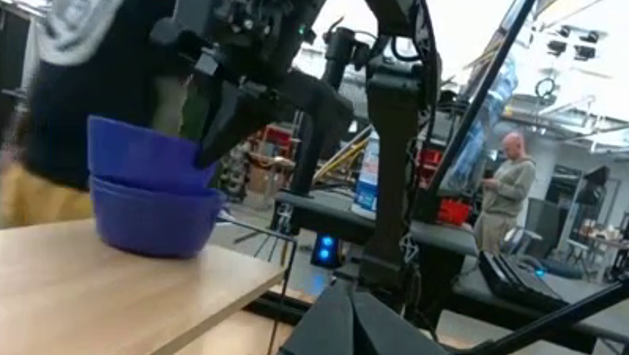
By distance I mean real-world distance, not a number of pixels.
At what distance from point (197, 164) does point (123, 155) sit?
0.061m

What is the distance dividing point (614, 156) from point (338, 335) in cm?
412.5

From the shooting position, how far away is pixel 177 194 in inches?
17.03

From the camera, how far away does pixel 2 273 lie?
0.322m

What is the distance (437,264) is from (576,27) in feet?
11.225

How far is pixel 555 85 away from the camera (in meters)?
3.777

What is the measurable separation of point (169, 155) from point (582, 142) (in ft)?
12.662

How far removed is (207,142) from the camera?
42.7cm

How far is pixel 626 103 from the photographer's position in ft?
11.886

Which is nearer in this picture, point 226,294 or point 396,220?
point 226,294

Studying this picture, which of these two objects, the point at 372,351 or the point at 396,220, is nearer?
the point at 372,351

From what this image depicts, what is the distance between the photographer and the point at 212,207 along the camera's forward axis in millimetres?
449

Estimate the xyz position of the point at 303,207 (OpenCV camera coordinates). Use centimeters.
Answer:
(-2.4, 6.4, 107.4)

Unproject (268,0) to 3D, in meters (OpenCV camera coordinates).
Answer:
(-0.035, -0.132, 0.396)

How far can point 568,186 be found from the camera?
3.696 metres

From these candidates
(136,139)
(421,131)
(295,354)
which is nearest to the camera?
(295,354)

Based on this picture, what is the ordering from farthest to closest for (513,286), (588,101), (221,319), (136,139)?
1. (588,101)
2. (513,286)
3. (136,139)
4. (221,319)

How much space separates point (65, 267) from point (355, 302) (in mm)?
325

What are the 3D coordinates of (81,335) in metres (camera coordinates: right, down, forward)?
(-0.127, 0.086, 0.269)

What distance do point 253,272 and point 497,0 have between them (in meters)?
3.749

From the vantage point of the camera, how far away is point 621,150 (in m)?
3.607

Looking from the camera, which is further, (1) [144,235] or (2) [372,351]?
(1) [144,235]

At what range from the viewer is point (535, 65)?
3.821m
